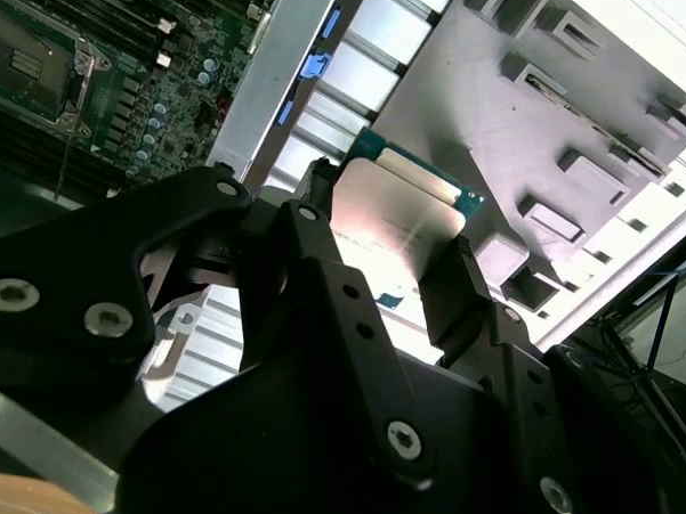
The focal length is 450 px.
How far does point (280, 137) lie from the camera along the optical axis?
1.104 ft

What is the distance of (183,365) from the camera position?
500 mm

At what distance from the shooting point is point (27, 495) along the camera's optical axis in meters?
0.85

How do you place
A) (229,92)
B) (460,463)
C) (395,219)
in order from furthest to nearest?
1. (229,92)
2. (395,219)
3. (460,463)

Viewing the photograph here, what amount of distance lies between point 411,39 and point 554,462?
304 mm

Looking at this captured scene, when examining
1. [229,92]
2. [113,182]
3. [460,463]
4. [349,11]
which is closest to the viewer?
[460,463]

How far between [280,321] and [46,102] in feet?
1.07

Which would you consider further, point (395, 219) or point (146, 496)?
point (395, 219)

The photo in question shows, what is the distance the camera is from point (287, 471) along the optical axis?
0.201ft

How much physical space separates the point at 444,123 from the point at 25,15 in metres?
0.29

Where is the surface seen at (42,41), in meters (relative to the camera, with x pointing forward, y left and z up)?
(0.297, 0.200, 0.144)

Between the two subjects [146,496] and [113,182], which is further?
[113,182]

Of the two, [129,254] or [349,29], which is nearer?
[129,254]

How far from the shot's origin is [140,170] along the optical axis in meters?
0.35

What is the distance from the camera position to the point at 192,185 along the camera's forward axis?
105 mm

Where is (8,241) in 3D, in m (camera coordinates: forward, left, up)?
(0.070, 0.052, 0.003)

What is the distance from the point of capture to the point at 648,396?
1.16 m

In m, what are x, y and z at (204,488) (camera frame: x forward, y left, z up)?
(0.055, 0.017, -0.028)

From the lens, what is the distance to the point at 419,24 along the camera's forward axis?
1.010ft

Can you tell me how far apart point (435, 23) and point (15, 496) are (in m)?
1.07

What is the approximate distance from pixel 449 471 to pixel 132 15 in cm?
32.8

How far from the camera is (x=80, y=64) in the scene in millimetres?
303

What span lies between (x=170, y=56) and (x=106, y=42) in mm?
48
